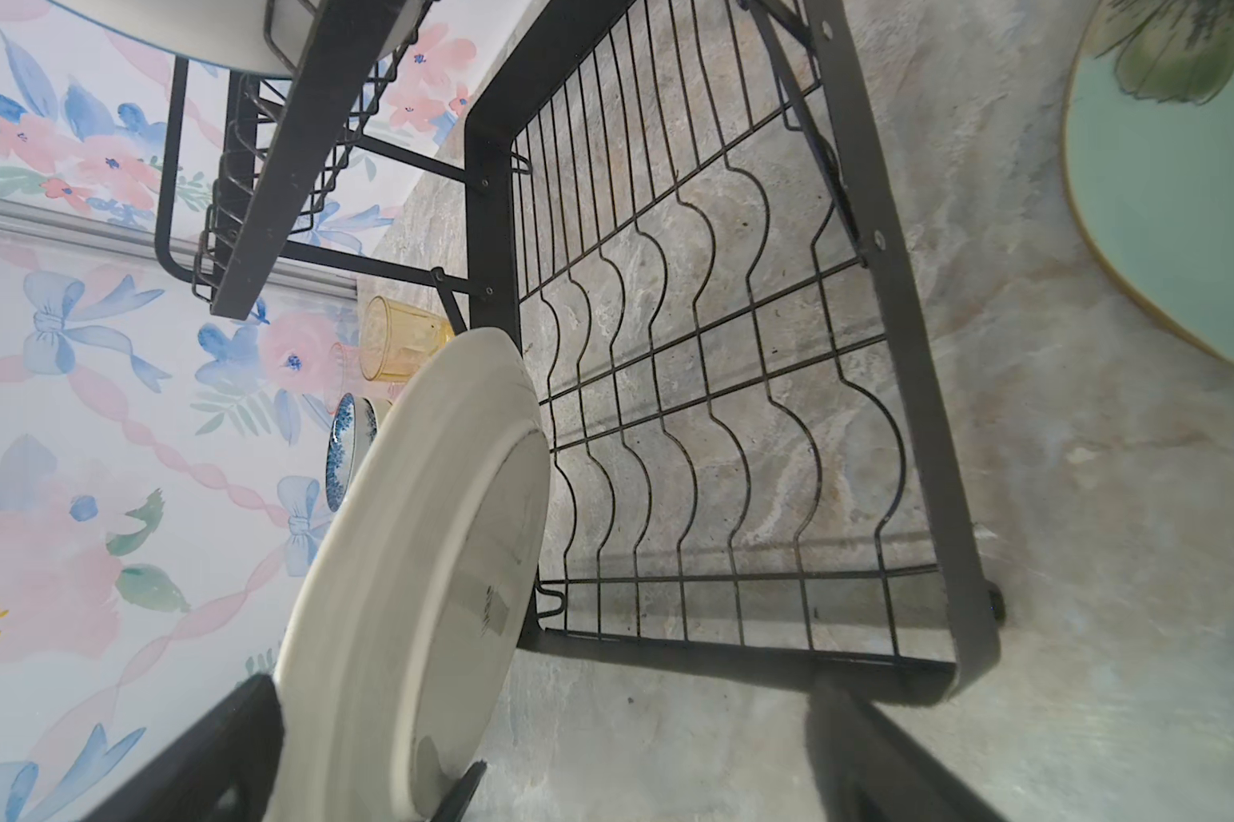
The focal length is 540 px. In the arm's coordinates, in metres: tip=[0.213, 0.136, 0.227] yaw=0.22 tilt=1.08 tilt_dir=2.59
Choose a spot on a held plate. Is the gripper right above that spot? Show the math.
Held plate: pixel (416, 584)
Going straight down, the gripper lands at: (959, 592)
Error right in the picture ≈ -0.057 m
Error up in the picture ≈ 0.015 m
Picture right, in the arm's axes = (cos(yaw), sin(yaw)) = (cos(0.22), sin(0.22)) = (0.976, 0.218)
Picture up, in the arm's axes = (-sin(yaw), cos(yaw)) = (-0.218, 0.976)
Move = error right * picture right + error up * picture up = -0.057 * (0.976, 0.218) + 0.015 * (-0.218, 0.976) = (-0.059, 0.002) m
Target = tip + move = (0.213, 0.136) + (-0.059, 0.002) = (0.154, 0.138) m
Length of the move = sqrt((-0.059)^2 + 0.002^2) = 0.059 m
Lined up (within 0.02 m)? 0.059 >= 0.02, so no
